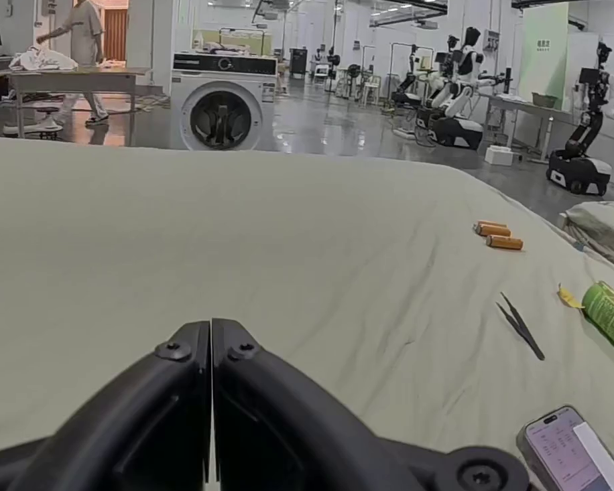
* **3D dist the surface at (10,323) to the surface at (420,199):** 81 cm
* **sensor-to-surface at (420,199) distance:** 86 cm
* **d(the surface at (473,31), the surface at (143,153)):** 488 cm
